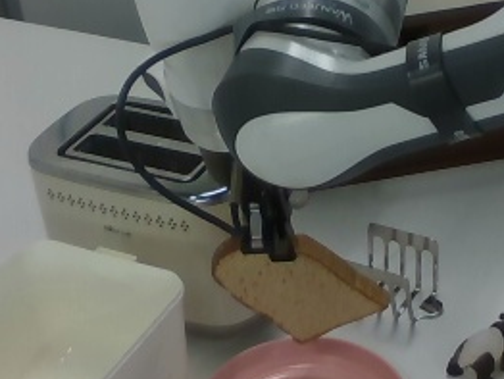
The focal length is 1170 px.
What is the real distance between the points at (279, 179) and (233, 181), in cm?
17.9
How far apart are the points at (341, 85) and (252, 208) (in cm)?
26.0
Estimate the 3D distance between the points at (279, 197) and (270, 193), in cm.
1.2
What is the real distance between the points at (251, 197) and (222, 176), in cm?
2.9
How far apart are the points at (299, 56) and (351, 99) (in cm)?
4.5
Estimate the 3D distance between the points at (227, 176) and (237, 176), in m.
0.008
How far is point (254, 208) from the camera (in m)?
0.903
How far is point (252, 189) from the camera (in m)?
0.885
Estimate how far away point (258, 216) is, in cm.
90.4
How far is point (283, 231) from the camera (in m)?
0.956
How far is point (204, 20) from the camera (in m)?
0.748
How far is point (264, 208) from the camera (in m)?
0.899
